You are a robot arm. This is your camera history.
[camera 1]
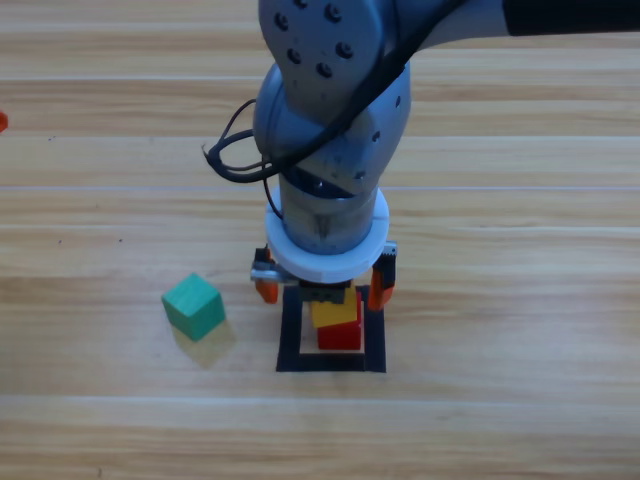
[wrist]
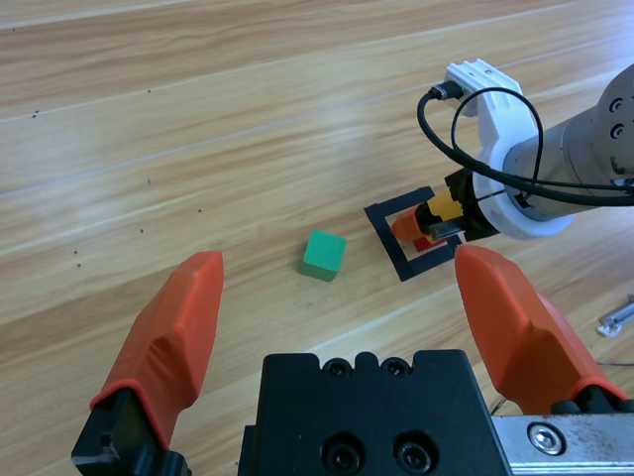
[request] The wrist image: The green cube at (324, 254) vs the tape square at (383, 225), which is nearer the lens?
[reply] green cube
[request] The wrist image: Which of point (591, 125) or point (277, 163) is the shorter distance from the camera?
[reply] point (591, 125)
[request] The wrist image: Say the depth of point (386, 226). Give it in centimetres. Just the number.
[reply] 48.9
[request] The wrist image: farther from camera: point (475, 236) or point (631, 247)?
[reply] point (631, 247)
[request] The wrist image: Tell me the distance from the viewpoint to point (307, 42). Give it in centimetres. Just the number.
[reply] 58.4
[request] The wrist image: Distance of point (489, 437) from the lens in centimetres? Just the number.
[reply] 6.5
